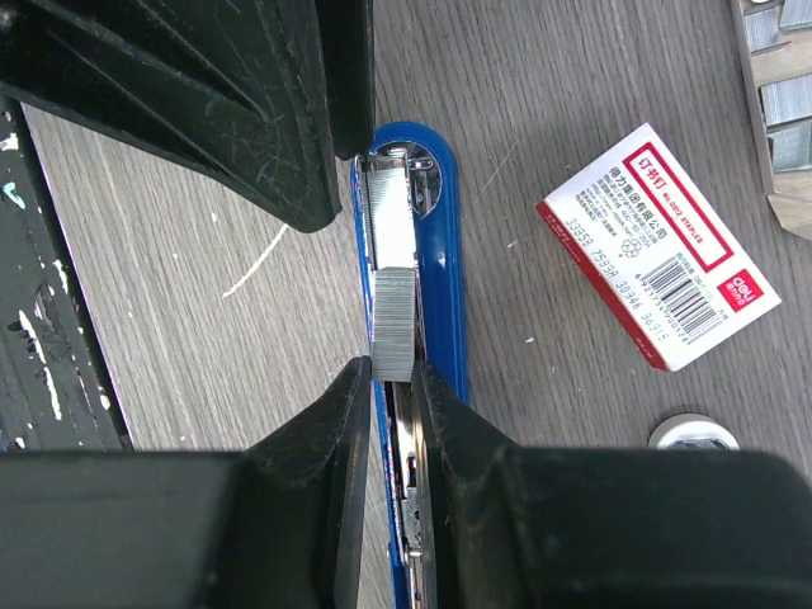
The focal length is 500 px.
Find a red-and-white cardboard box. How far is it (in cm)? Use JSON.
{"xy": [638, 227], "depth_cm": 15.1}
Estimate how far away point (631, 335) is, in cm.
16.7
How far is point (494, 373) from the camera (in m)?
0.182
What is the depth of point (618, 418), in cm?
17.6
